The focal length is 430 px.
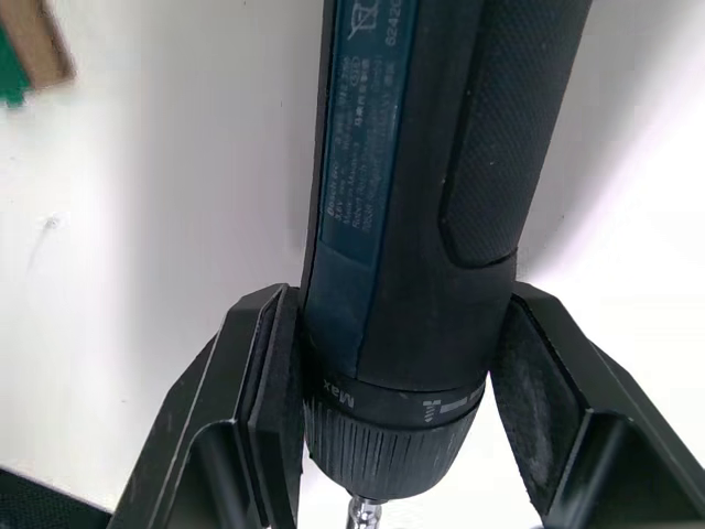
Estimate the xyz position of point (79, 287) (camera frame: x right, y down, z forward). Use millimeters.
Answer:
(-75, 7, 118)

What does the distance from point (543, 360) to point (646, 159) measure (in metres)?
0.047

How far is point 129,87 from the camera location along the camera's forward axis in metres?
0.088

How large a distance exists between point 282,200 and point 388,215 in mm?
39

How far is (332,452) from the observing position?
3.39 inches

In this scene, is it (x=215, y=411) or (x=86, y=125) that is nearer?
(x=215, y=411)

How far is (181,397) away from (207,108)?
0.056m

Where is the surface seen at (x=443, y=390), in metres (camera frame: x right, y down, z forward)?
(0.015, 0.022, 0.074)

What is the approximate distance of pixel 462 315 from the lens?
69 millimetres

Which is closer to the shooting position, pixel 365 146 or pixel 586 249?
pixel 365 146

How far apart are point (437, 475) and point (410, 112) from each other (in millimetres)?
72

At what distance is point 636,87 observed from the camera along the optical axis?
0.077 meters

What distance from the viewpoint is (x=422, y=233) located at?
6.3 centimetres

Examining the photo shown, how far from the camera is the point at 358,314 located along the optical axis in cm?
6.8

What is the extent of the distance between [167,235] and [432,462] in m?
0.078

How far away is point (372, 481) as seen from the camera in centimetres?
8.6

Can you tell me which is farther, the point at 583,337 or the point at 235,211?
the point at 235,211

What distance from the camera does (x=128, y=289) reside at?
4.54 inches

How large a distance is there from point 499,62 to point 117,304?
11.1 cm

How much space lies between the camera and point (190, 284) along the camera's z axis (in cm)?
11.1

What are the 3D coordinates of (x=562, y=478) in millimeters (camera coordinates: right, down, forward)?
(31, 32, 64)
